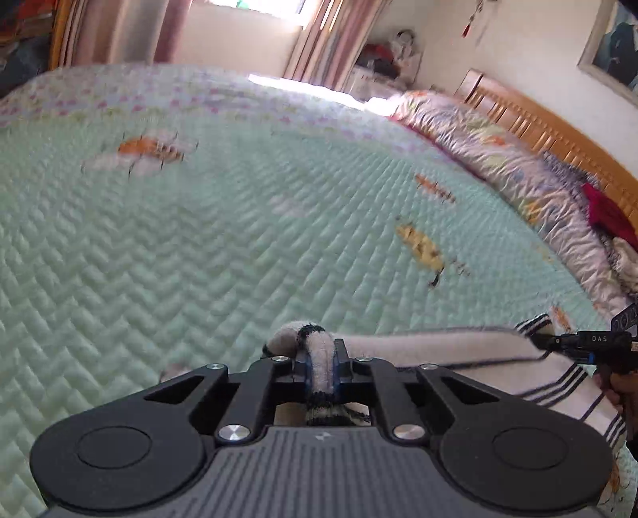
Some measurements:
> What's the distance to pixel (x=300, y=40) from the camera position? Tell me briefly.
1.64m, roughly.
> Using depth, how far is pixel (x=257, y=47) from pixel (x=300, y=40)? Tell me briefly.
That's roughly 0.31m.
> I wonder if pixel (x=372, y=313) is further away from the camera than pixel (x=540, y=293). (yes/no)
No.
